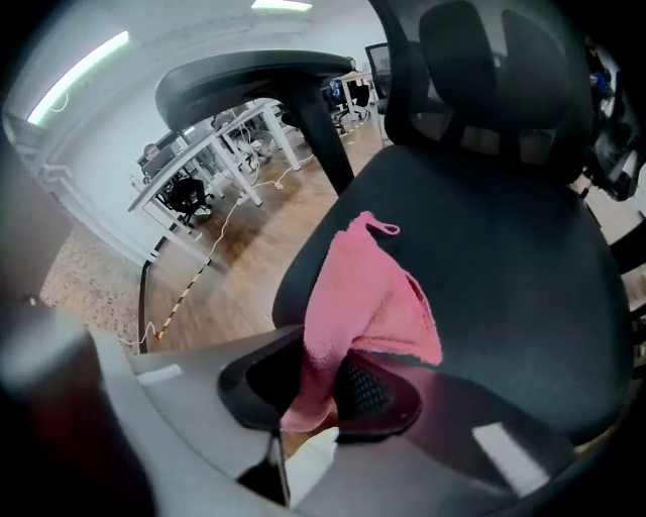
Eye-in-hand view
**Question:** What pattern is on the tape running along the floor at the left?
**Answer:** Black and yellow stripes

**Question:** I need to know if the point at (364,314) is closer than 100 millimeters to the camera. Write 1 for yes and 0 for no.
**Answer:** 1

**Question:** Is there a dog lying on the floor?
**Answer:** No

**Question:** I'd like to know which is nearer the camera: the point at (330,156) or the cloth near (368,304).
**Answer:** the cloth near (368,304)

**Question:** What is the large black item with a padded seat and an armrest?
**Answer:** It is an office chair.

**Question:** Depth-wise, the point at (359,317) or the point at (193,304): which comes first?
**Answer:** the point at (359,317)

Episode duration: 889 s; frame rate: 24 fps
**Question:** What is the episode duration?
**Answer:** 889 s

